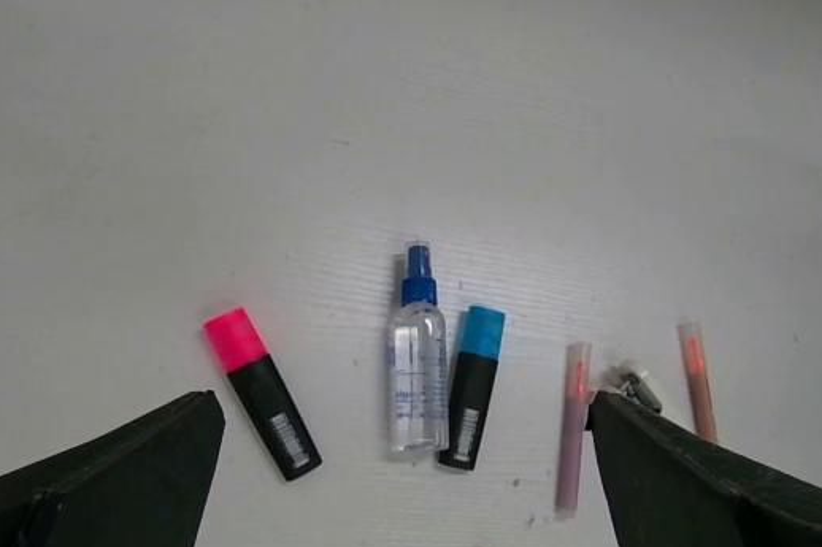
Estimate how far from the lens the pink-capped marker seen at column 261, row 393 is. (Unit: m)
Roughly 0.358 m.
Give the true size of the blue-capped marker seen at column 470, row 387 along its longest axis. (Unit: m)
Around 0.104 m, longest side.
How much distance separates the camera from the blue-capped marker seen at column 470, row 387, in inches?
Roughly 15.6 in from the viewpoint.
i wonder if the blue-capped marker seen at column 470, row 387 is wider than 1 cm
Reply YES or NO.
YES
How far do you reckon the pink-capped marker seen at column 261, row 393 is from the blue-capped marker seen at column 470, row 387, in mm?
About 129 mm.
